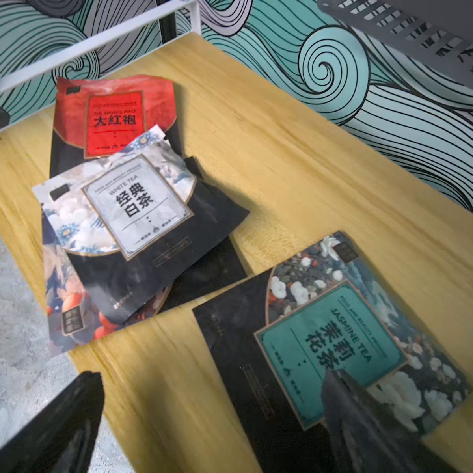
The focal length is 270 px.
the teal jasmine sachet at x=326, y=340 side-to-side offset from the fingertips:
right by 5.1 cm
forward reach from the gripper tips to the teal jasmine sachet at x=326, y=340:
2.1 cm
